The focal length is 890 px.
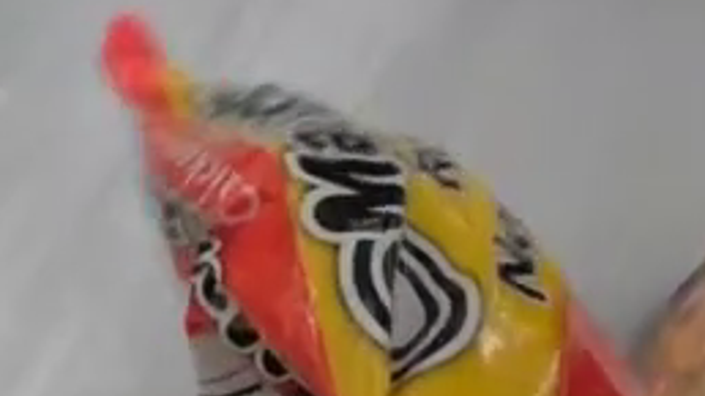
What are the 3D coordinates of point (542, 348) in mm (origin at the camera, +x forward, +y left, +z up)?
(100, -21, -17)

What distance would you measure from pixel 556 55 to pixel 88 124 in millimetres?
202

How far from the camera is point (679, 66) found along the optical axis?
0.41 meters

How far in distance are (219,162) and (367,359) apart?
33mm

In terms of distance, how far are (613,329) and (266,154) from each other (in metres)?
0.26

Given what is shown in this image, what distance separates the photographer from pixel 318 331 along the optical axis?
0.292ft

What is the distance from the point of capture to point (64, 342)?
270 mm

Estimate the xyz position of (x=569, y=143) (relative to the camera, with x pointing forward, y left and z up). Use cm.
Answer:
(37.4, -8.7, 2.1)

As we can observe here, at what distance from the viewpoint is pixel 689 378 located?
0.30 m

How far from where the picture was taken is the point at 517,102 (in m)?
0.38

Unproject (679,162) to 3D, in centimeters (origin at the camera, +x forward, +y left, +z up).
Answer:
(38.8, -13.5, 1.4)

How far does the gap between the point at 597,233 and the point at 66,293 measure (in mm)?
204

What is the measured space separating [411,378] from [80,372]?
0.668ft

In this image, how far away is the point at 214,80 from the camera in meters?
0.34

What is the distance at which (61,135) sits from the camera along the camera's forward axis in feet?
1.00

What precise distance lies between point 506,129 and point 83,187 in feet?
0.56

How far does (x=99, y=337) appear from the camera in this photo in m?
0.28

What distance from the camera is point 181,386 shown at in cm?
27.5
